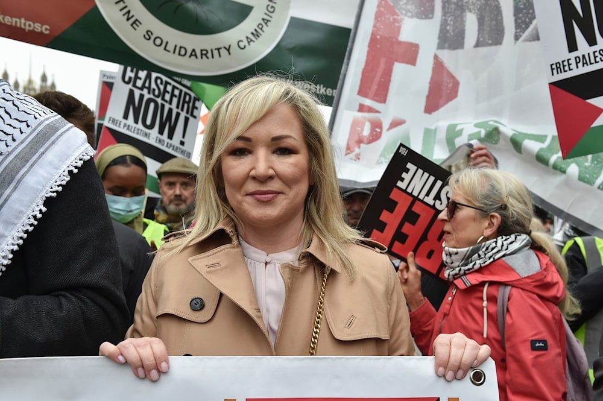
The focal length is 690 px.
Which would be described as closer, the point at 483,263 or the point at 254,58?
the point at 483,263

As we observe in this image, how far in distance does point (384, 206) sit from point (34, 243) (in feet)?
7.26

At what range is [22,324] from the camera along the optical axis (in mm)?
1595

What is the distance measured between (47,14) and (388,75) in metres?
2.02

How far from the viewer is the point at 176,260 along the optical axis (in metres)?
2.10

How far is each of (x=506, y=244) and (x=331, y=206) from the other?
141 cm

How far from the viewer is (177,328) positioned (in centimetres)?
196

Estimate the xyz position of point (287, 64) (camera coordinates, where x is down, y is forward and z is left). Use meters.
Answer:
(-0.84, 4.26, 0.09)

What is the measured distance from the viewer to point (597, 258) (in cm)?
420

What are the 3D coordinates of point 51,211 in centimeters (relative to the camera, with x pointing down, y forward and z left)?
(3, 169, 61)

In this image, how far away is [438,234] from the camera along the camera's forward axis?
3750mm

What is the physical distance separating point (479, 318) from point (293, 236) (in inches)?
52.4

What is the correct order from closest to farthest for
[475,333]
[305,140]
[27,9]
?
[305,140], [475,333], [27,9]

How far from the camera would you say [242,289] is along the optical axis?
6.54 feet

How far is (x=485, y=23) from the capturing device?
166 inches

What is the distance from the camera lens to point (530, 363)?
292cm

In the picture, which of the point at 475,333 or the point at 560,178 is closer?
the point at 475,333

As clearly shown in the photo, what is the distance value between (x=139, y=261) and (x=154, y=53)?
1.32 m

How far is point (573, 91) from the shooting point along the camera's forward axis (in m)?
3.53

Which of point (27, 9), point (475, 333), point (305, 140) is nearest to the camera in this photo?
point (305, 140)

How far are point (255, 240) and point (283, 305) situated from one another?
0.81 feet

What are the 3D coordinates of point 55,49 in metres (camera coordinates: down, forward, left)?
(-0.86, 3.92, 1.40)

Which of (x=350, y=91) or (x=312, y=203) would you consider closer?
(x=312, y=203)
